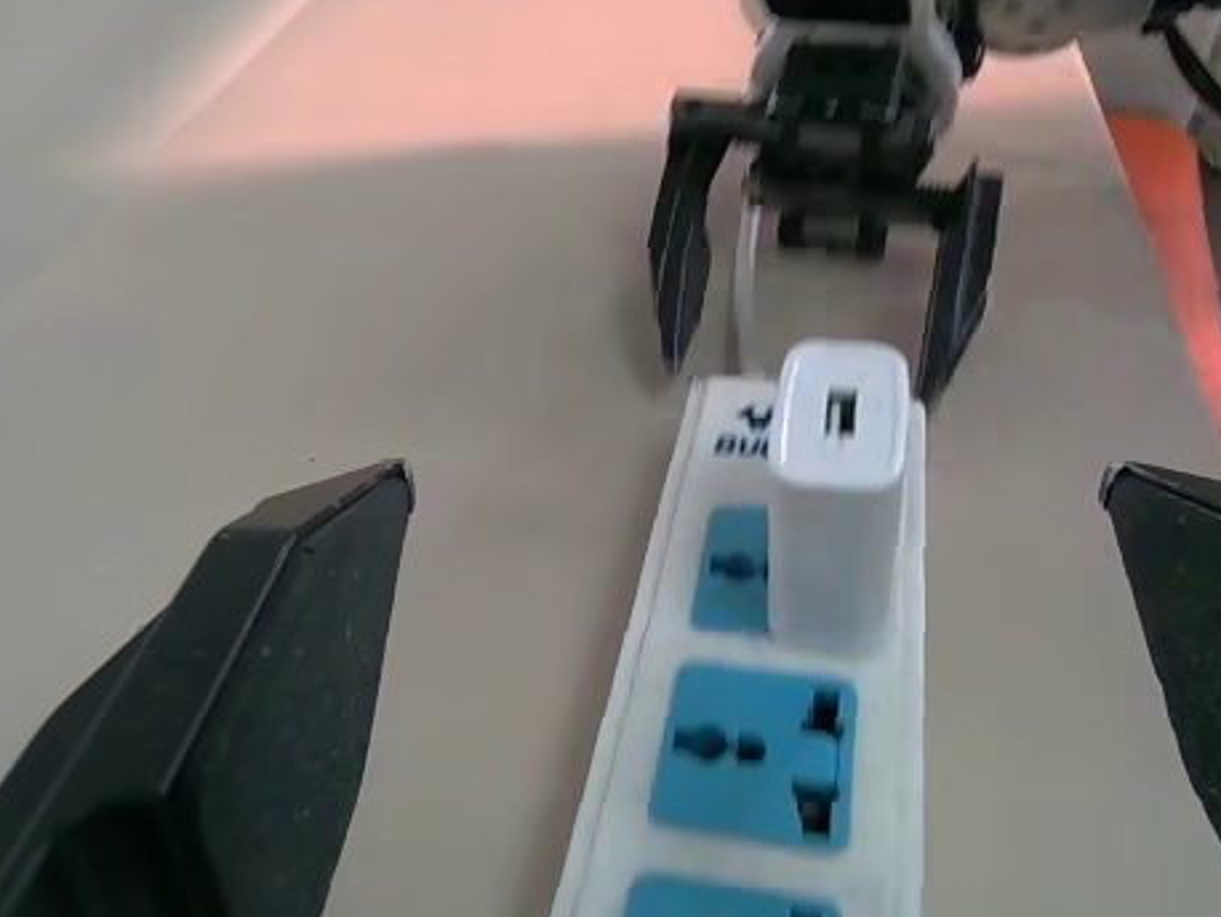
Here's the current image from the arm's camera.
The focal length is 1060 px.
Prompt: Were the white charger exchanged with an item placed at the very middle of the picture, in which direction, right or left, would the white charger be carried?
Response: left

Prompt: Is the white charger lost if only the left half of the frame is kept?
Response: yes

